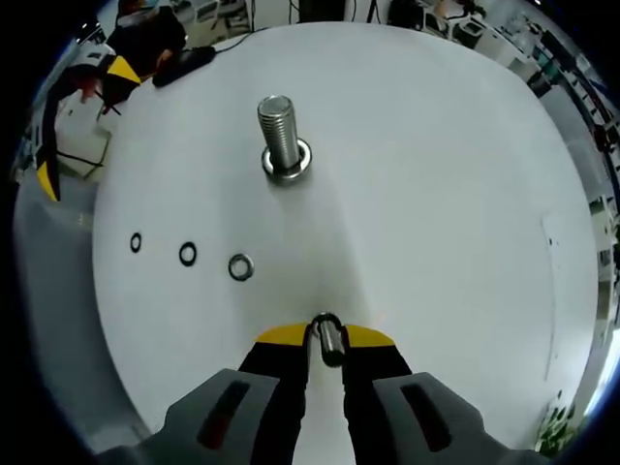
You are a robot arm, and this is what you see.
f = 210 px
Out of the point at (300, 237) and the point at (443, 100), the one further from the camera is the point at (443, 100).
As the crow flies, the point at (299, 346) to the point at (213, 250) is 3.9 inches.
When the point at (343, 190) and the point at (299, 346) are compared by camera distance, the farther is the point at (343, 190).
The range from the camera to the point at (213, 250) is 5.5 inches.
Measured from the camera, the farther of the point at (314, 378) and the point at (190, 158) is the point at (190, 158).
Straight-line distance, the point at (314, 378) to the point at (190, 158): 8.3 inches.
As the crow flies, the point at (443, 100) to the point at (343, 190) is 7.8 inches.
